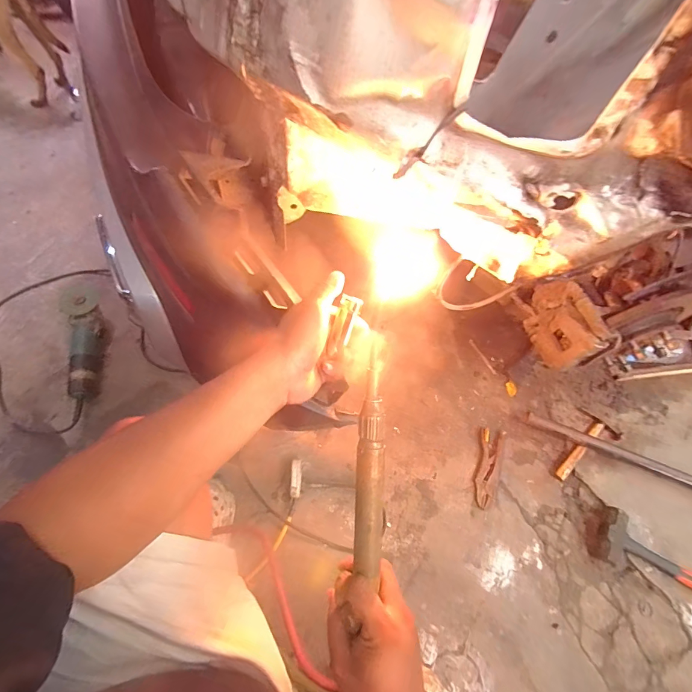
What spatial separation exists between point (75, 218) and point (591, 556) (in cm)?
167.7

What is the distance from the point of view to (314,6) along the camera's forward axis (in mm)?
276

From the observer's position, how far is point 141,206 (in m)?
0.538

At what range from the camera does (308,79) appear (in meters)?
0.317

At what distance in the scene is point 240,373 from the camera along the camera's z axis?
1.135 ft

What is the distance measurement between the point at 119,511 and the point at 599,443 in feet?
3.452

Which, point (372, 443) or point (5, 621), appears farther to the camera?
point (372, 443)

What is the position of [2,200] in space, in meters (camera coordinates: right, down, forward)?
(-1.041, -0.438, 1.122)

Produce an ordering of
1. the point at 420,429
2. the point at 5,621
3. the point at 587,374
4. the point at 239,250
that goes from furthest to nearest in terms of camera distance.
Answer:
the point at 587,374, the point at 420,429, the point at 239,250, the point at 5,621

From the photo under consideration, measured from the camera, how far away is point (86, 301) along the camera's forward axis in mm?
903

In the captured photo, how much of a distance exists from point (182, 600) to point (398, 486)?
22.89 inches

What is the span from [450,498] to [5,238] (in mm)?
1372

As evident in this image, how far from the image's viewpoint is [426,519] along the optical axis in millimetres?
862

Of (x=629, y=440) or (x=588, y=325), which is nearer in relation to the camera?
(x=588, y=325)

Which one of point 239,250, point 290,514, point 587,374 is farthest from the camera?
point 587,374

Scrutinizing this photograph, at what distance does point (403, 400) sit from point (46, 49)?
1788 mm

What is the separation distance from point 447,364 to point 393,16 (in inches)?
34.88

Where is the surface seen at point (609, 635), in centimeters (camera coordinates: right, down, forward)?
(59.0, 64.8, 82.7)

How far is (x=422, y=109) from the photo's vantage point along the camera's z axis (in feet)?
1.056

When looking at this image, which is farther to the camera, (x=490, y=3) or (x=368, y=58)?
(x=368, y=58)

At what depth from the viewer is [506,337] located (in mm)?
1124

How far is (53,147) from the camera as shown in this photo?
1.249 metres

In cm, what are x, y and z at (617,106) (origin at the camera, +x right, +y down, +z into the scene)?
(19.1, -16.8, 26.7)
